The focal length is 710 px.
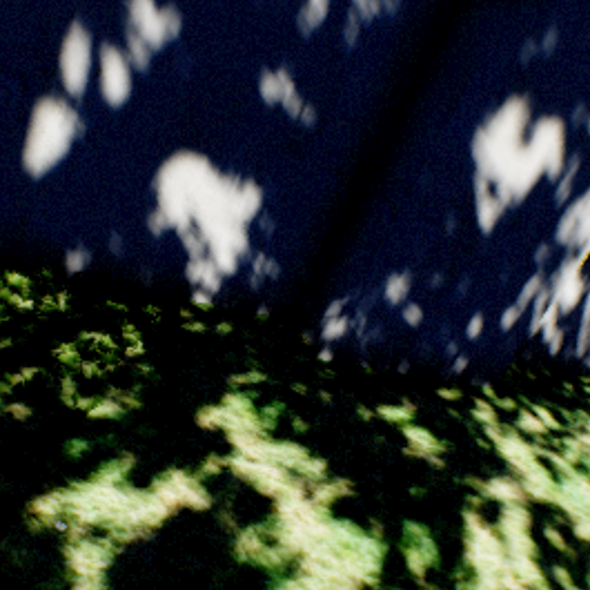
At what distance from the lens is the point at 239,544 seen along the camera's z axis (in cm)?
375

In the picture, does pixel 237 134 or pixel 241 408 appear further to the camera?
pixel 237 134

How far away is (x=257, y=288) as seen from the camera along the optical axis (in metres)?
6.22

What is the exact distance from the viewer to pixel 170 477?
156 inches

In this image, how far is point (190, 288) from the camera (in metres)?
5.96

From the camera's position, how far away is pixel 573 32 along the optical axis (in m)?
5.33

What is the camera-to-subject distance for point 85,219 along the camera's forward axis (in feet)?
17.3

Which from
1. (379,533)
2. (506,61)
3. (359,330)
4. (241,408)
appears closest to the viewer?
(379,533)

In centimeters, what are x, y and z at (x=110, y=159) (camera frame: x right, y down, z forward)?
(-137, -97, 512)

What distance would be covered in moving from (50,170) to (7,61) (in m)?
0.78

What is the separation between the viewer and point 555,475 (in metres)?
6.08

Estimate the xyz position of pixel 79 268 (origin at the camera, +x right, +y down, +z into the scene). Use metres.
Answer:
(-1.73, -0.20, 5.47)

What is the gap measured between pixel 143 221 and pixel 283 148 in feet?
3.99

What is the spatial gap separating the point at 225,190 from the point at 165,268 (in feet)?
2.62

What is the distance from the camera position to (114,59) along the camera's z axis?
4787 mm

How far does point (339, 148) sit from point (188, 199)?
1.26 m

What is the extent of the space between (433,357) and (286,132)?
2.45m

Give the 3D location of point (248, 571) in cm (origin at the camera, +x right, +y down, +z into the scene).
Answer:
(-26, 145, 361)

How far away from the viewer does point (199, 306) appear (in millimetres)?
5996

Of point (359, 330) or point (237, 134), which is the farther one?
point (359, 330)

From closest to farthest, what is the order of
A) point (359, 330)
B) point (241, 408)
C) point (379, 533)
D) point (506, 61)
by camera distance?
point (379, 533), point (241, 408), point (506, 61), point (359, 330)

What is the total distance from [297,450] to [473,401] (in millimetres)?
2466

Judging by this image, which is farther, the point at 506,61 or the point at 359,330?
the point at 359,330
